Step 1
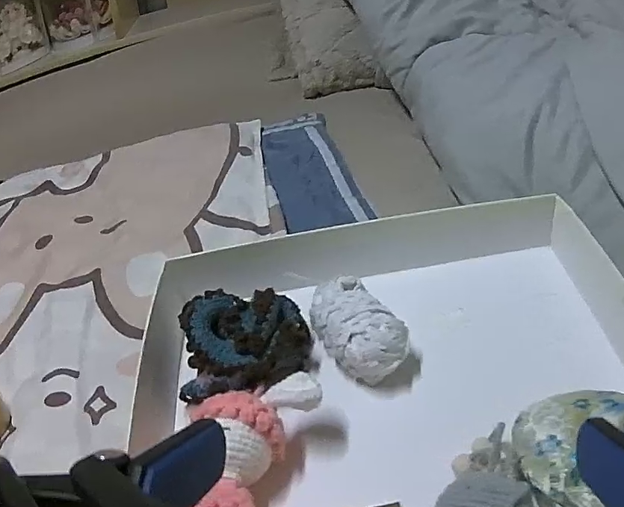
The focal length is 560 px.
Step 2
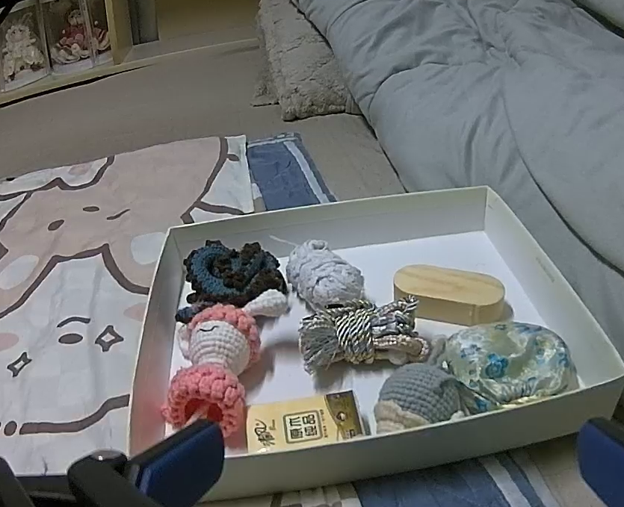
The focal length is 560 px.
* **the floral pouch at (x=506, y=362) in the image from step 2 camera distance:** 34.4 cm.
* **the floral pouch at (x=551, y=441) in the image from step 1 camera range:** 25.8 cm.
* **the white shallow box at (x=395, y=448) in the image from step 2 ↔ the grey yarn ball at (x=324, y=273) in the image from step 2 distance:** 17.2 cm.
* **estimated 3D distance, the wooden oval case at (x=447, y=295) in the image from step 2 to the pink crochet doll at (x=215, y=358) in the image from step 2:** 18.4 cm.
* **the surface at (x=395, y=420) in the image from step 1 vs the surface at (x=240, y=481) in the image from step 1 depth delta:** 5.0 cm.
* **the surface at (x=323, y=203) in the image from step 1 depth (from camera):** 53.1 cm.
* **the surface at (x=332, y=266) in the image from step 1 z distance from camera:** 43.1 cm.
